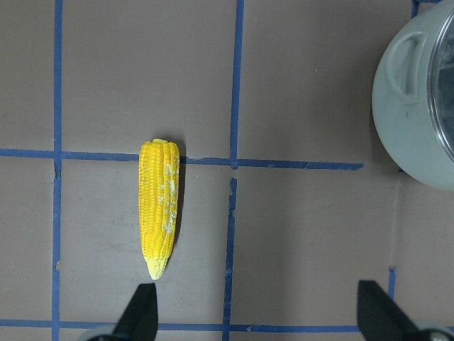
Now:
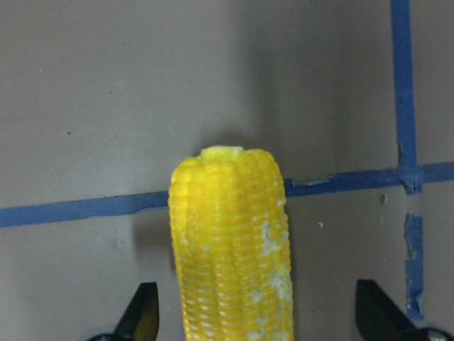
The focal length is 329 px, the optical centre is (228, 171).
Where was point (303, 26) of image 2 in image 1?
[198, 101]
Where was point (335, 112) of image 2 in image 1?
[207, 134]
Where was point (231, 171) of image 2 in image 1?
[159, 146]
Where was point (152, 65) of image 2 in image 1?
[141, 107]
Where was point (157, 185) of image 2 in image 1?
[136, 151]
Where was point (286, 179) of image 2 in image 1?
[184, 156]
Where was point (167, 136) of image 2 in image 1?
[143, 133]
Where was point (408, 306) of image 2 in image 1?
[228, 214]
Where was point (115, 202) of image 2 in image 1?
[120, 155]
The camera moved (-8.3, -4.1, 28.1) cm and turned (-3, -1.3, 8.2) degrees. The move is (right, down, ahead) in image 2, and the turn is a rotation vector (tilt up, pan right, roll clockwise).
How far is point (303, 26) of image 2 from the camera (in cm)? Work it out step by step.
Match in image 1: (198, 101)
Lens distortion: small
Without the rotation = (198, 101) rotated by (3, 1.3, -8.2) degrees = (194, 88)
Shift in x = 194 - 303 = -109 px
Pixels from centre = 194 - 228 = -34 px
Depth = (focal length * move right - pixels from centre * move ahead) / shift = (329 * (-8.3) - (-34) * 28.1) / (-109) = (-2730.7 - (-955.4)) / (-109) = -1775.3 / (-109) = 16.3 cm
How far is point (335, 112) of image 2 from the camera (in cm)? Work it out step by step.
Match in image 1: (207, 134)
Lens distortion: small
Without the rotation = (207, 134) rotated by (3, 1.3, -8.2) degrees = (208, 119)
Shift in x = 208 - 335 = -127 px
Pixels from centre = 208 - 228 = -20 px
Depth = (focal length * move right - pixels from centre * move ahead) / shift = (329 * (-8.3) - (-20) * 28.1) / (-127) = (-2730.7 - (-562)) / (-127) = -2168.7 / (-127) = 17.1 cm
